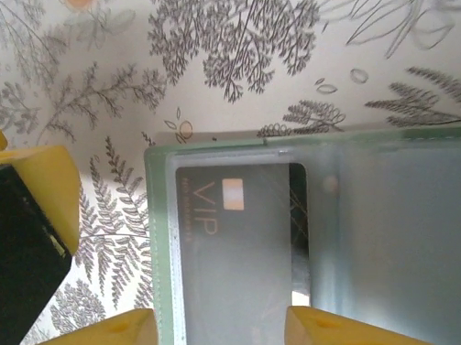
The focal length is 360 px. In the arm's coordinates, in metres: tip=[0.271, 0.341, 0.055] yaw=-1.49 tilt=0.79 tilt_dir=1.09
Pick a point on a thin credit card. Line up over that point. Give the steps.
Thin credit card: pixel (242, 212)
Spot straight below the gripper: (282, 291)
Error right in the picture ≈ -0.014 m
Error up in the picture ≈ 0.025 m
Picture right, in the arm's axes = (cos(yaw), sin(yaw)) = (cos(-1.49), sin(-1.49)) = (0.081, -0.997)
Picture up, in the arm's axes = (-sin(yaw), cos(yaw)) = (0.997, 0.081)
Move = error right × picture right + error up × picture up = -0.014 × (0.081, -0.997) + 0.025 × (0.997, 0.081) = (0.024, 0.016) m
Target = tip + move = (0.271, 0.341) + (0.024, 0.016) = (0.295, 0.357) m
Distance to move = √(0.024² + 0.016²) = 0.029 m
Lined up before the move (within 0.02 m)? 0.029 ≥ 0.02, so no
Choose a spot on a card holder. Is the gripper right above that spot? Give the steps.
Card holder: pixel (402, 220)
Spot straight below the gripper: (282, 291)
Error right in the picture ≈ 0.035 m
Error up in the picture ≈ 0.025 m
Picture right, in the arm's axes = (cos(yaw), sin(yaw)) = (cos(-1.49), sin(-1.49)) = (0.081, -0.997)
Picture up, in the arm's axes = (-sin(yaw), cos(yaw)) = (0.997, 0.081)
Move = error right × picture right + error up × picture up = 0.035 × (0.081, -0.997) + 0.025 × (0.997, 0.081) = (0.028, -0.033) m
Target = tip + move = (0.271, 0.341) + (0.028, -0.033) = (0.299, 0.308) m
Distance to move = √(0.028² + (-0.033)²) = 0.043 m
Lined up (within 0.02 m)? 0.043 ≥ 0.02, so no
